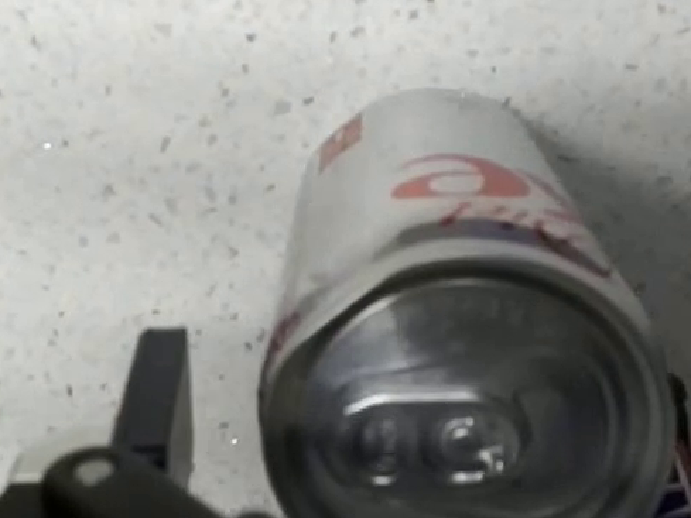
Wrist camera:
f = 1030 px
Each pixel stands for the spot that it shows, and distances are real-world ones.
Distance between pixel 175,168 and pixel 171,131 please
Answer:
around 0.9 centimeters
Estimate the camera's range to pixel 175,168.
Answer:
around 23.5 centimeters
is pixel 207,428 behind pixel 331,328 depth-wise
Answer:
yes
